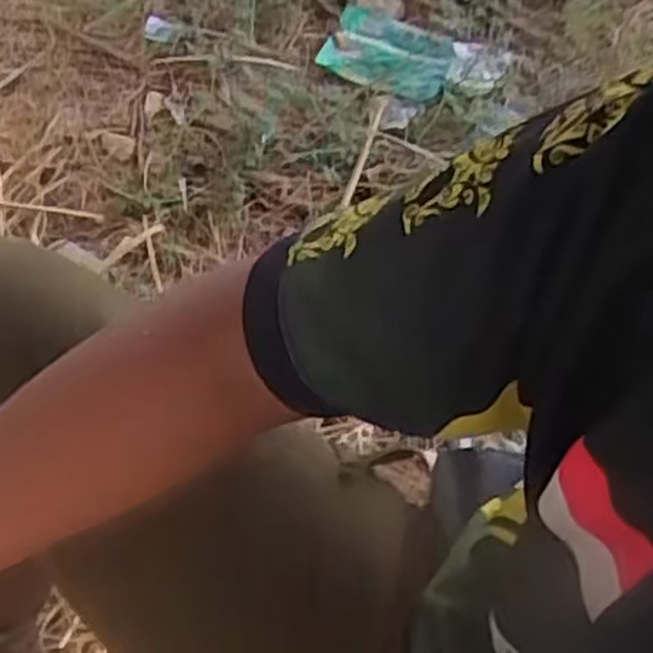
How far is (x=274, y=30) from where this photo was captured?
116.1 cm

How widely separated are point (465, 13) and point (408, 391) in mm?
925

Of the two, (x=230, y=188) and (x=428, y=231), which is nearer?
(x=428, y=231)

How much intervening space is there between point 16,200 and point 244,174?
272mm

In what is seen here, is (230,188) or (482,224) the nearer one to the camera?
(482,224)

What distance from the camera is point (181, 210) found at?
1.003m

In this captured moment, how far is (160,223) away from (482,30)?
1.590ft

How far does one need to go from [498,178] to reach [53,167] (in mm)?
857

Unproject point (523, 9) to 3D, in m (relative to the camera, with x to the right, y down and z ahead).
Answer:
(0.254, -0.408, 1.163)

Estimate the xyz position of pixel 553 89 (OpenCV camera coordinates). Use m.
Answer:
(0.281, -0.293, 1.116)

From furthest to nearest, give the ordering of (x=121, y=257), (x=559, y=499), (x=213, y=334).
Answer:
1. (x=121, y=257)
2. (x=213, y=334)
3. (x=559, y=499)

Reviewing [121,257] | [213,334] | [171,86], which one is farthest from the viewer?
[171,86]

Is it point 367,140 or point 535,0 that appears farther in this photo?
point 535,0

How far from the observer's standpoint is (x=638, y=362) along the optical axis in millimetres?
255

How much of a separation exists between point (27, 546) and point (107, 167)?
72.5 centimetres

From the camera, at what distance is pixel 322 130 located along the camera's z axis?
104.4cm

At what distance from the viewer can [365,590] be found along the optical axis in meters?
0.450

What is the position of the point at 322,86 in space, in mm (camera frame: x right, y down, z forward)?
(-4, -290, 1088)

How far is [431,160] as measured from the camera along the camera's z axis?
1.045m

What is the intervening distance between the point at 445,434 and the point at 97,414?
5.98 inches

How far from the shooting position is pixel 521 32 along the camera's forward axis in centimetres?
114.4

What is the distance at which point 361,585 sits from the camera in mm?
450

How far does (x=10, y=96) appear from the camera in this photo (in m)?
1.111
